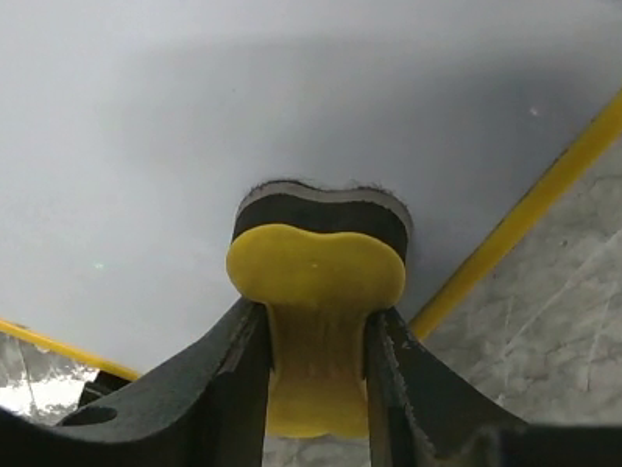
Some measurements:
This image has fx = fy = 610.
(1) From where this photo was taken, how far away is the yellow eraser at column 315, row 265? Answer in a sentence.
Solution: I'd estimate 12.6 cm.
(2) what's the real distance the spot at pixel column 594, row 229 to the yellow eraser at column 315, row 265
Answer in a sentence.
Solution: My estimate is 16.2 cm.
(3) Work out which of the spot at pixel column 108, row 301 and the spot at pixel column 594, row 229 is closer to the camera. Answer in a sentence.
Solution: I'd say the spot at pixel column 108, row 301.
(4) Is the spot at pixel column 95, row 408 more in the foreground than the spot at pixel column 265, row 374? (Y/N)
Solution: Y
